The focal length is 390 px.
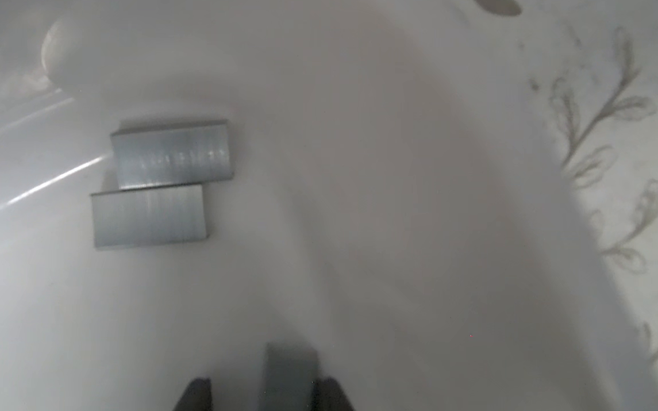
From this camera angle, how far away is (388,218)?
0.100 m

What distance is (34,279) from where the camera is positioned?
86mm

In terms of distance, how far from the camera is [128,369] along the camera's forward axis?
0.302ft

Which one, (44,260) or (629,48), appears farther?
(629,48)

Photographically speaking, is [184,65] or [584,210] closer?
[184,65]

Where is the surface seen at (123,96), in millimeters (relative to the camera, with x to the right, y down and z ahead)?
(-52, -26, 88)

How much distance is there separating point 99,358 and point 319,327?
0.055m

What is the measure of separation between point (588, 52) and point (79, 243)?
136 mm

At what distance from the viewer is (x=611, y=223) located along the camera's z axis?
112 millimetres

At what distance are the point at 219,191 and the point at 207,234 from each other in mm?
10

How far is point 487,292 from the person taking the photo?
10.6 centimetres

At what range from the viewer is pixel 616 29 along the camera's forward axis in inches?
4.32

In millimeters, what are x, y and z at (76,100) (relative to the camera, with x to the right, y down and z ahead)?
(-64, -25, 87)

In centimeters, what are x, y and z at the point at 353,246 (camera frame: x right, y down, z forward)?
(0.5, 0.9, 9.9)

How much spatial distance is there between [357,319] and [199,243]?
0.043 metres

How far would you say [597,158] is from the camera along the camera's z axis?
0.111 m

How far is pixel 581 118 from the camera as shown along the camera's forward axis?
0.360 feet

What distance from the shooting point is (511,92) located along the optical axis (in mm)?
106

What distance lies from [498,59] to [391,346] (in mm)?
73

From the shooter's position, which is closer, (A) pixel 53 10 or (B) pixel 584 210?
(A) pixel 53 10

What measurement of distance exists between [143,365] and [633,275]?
0.125 metres
